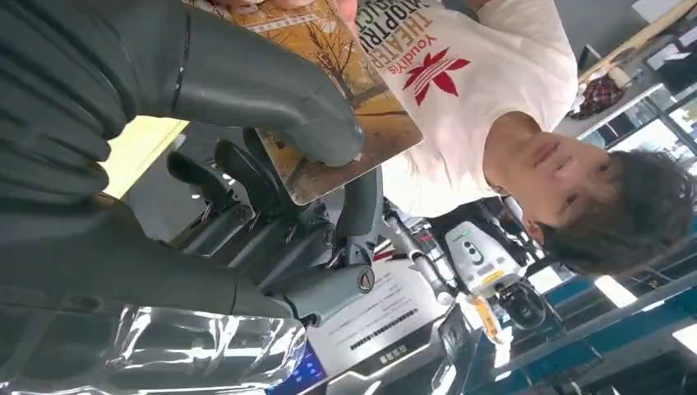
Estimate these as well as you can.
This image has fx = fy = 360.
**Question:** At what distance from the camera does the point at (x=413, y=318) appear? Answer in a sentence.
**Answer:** The z-distance from the camera to the point at (x=413, y=318) is 7.10 metres.

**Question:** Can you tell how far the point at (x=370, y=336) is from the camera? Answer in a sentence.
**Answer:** From where the picture was taken, the point at (x=370, y=336) is about 7.38 metres away.

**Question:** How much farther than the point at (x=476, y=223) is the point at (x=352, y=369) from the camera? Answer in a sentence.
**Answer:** Depth-wise, the point at (x=352, y=369) exceeds the point at (x=476, y=223) by 5.67 metres.

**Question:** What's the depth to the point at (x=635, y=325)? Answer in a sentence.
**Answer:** The estimated depth of the point at (x=635, y=325) from the camera is 3.17 metres.

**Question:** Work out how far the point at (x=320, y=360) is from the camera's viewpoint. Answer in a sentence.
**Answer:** From where the picture was taken, the point at (x=320, y=360) is about 7.76 metres away.

